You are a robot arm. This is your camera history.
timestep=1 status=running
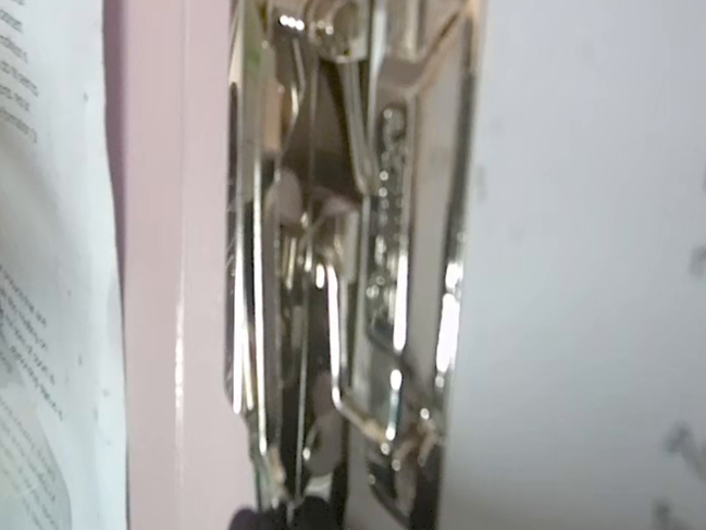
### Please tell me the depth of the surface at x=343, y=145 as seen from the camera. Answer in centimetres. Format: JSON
{"value_cm": 7.7}

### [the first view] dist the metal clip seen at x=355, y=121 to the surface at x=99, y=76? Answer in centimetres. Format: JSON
{"value_cm": 6.1}

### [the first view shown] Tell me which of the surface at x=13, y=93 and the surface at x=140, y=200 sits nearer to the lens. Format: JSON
{"value": "surface at x=140, y=200"}

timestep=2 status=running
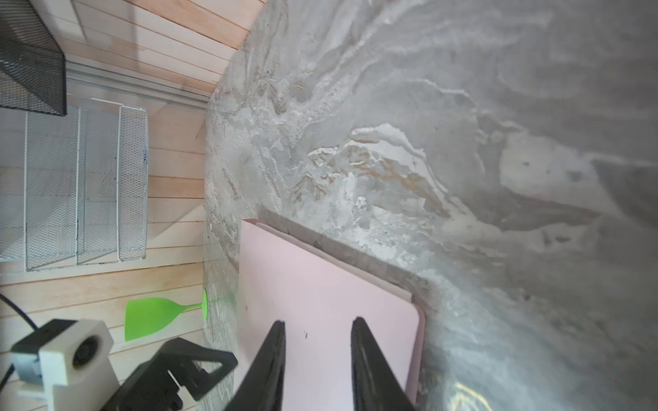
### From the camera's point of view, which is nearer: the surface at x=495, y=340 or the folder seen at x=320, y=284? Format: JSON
{"value": "surface at x=495, y=340"}

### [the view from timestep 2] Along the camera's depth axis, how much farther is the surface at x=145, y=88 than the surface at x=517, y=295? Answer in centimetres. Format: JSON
{"value_cm": 50.9}

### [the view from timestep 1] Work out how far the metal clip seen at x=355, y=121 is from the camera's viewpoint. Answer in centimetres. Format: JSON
{"value_cm": 7.5}

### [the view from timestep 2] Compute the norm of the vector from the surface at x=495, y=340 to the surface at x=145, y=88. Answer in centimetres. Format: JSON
{"value_cm": 78.6}

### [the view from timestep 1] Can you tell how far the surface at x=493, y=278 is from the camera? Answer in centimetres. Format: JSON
{"value_cm": 6.5}

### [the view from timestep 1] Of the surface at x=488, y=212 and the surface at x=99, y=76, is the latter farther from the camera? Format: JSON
{"value": true}

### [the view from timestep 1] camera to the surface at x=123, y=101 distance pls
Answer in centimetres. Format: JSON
{"value_cm": 11.2}

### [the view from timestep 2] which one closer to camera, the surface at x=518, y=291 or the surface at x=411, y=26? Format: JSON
{"value": "surface at x=518, y=291"}

